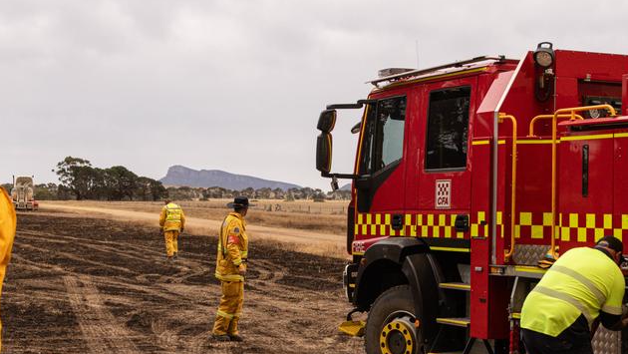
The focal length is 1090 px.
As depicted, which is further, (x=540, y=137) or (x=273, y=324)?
(x=273, y=324)

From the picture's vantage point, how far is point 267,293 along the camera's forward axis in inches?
763

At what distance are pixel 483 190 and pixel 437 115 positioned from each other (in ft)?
3.71

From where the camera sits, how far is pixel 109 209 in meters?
67.6

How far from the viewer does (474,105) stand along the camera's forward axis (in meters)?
9.33

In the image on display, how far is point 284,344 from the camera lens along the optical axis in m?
13.3

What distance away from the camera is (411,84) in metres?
10.2

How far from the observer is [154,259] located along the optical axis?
86.0 feet

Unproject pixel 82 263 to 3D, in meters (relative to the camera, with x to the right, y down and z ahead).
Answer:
(-5.15, 1.94, 24.63)

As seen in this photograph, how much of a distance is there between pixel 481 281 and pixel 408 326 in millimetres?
1133

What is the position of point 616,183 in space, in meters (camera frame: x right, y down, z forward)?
(2.14, 0.05, 7.64)

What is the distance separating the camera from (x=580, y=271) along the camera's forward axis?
714cm

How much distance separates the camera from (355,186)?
1081 cm

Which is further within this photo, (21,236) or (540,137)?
(21,236)

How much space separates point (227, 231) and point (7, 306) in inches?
182

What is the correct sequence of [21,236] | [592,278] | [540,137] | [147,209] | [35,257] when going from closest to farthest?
[592,278] → [540,137] → [35,257] → [21,236] → [147,209]

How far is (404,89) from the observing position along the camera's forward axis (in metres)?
10.3

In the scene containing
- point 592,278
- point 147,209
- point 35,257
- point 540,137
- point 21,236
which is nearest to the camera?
point 592,278

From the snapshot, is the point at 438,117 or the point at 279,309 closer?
the point at 438,117

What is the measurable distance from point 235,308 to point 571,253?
6.81 meters

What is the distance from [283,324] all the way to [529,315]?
8.10 meters

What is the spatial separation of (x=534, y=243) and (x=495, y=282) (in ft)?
1.75

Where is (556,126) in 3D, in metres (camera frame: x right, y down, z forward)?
(1.90, -0.40, 8.48)
